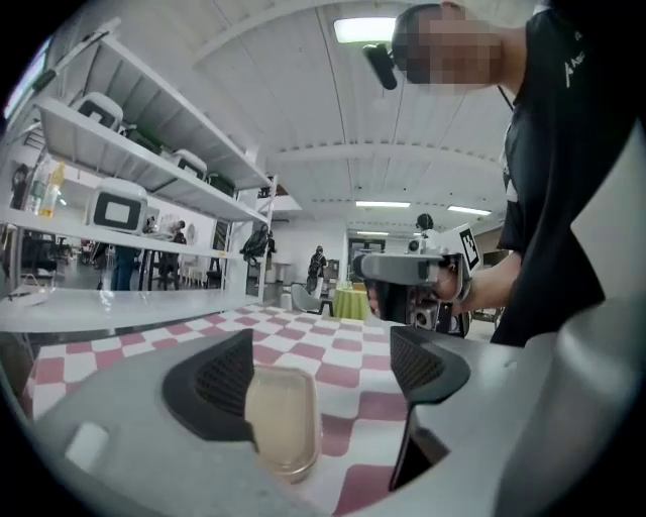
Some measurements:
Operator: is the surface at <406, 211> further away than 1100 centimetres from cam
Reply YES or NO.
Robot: NO
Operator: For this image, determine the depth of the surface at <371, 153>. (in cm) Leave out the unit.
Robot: 216.9
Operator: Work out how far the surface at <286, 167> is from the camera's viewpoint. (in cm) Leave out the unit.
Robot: 289.5
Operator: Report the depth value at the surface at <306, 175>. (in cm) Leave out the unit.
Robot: 323.8
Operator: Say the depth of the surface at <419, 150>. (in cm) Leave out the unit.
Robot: 196.2
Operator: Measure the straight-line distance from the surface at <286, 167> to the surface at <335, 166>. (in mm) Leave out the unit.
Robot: 1037
